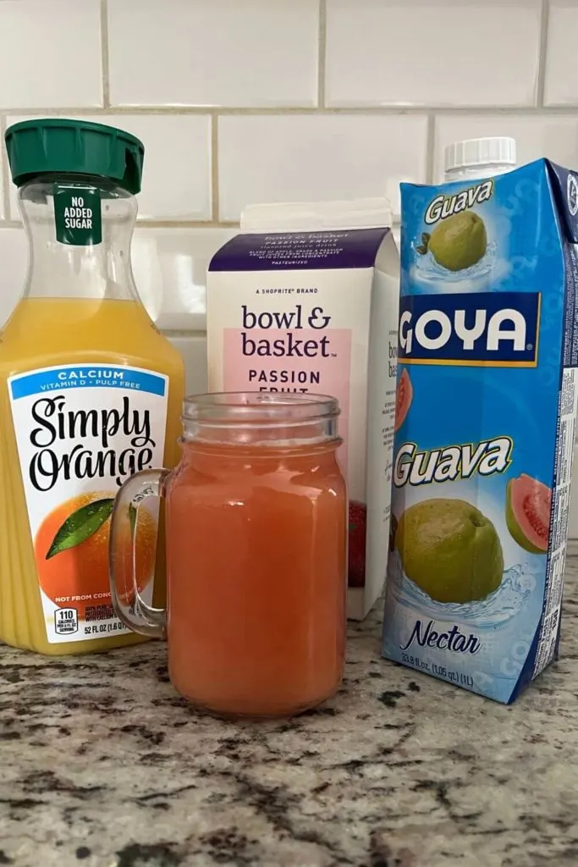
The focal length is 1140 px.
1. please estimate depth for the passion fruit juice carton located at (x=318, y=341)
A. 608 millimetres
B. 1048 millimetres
A
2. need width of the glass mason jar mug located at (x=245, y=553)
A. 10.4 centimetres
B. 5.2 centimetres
A
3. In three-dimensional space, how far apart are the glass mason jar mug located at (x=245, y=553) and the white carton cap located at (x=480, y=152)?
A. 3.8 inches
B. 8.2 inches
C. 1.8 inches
B
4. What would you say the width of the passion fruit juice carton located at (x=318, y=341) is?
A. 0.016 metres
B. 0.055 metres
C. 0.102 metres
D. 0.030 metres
C
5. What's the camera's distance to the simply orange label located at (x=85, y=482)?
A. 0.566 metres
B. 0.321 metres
A
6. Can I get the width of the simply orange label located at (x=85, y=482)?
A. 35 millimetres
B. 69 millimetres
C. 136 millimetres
B
